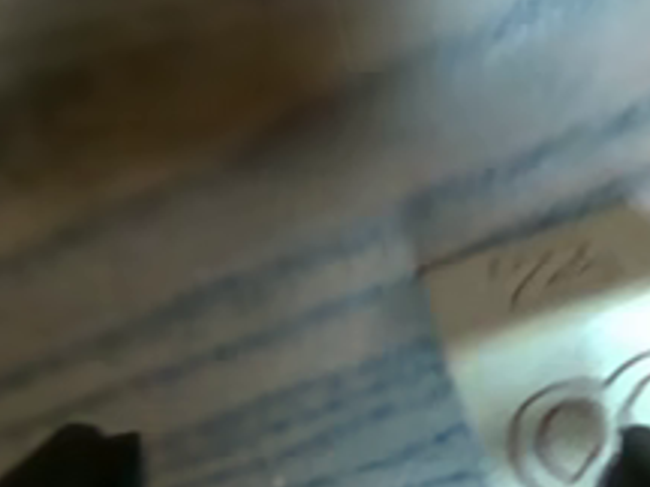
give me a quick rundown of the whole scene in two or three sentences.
it's a blurry close-up of a surface with grey-blue and tan streaks running diagonally, with a brownish blur in the upper left. a cream-coloured item with dark curvy lines and marks on it sits at the lower right. dark gripper tips poke in at the bottom corners.
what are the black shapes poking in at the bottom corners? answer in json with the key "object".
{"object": "gripper fingertips"}
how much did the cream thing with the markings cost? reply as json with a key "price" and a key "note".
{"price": null, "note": "can't tell the price from a photo"}
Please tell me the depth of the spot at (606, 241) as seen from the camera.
Around 122 mm.
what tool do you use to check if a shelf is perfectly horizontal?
a spirit level
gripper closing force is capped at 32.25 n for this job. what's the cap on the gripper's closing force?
32.25 n
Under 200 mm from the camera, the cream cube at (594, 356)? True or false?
True.
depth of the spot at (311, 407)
Around 140 mm.
